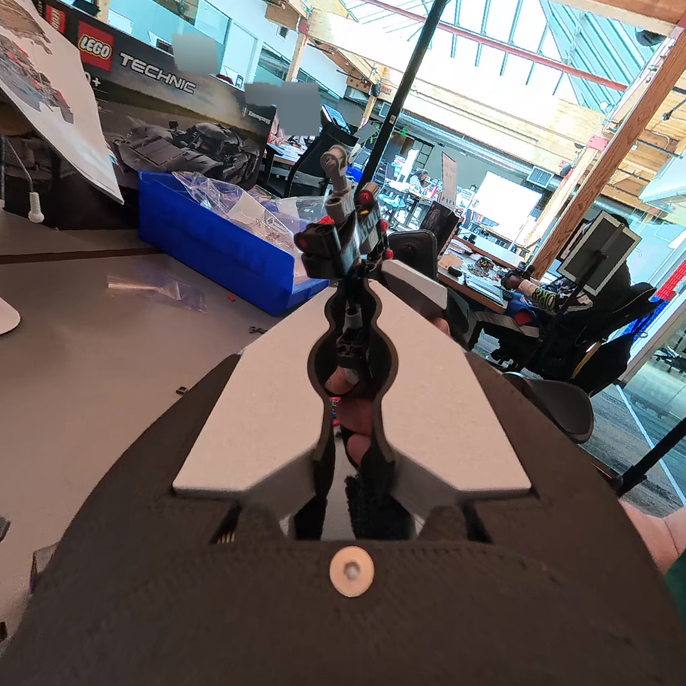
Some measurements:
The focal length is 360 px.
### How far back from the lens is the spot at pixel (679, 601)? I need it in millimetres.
Close to 261 mm.

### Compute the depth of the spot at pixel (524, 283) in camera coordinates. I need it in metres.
It's 1.862 m away.

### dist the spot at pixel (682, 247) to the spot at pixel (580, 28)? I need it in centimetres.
Best guess: 286.5 cm.

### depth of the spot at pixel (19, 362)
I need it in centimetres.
It's about 30.7 cm away.

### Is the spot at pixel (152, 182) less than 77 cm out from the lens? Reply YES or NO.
YES

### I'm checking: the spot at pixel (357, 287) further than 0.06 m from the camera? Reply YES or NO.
YES

